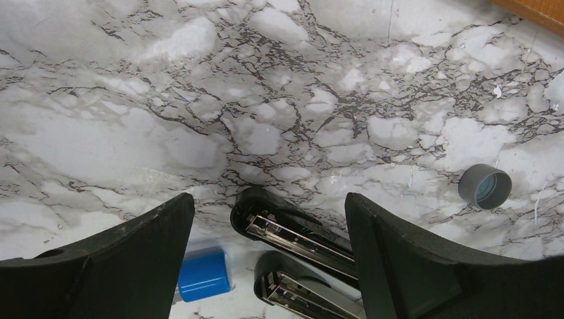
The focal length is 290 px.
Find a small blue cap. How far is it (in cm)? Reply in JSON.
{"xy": [202, 277], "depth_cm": 18.4}
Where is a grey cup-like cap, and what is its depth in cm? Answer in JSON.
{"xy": [484, 184], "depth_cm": 22.6}
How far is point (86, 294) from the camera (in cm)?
6.5
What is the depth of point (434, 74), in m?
0.19
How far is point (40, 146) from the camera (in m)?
0.17
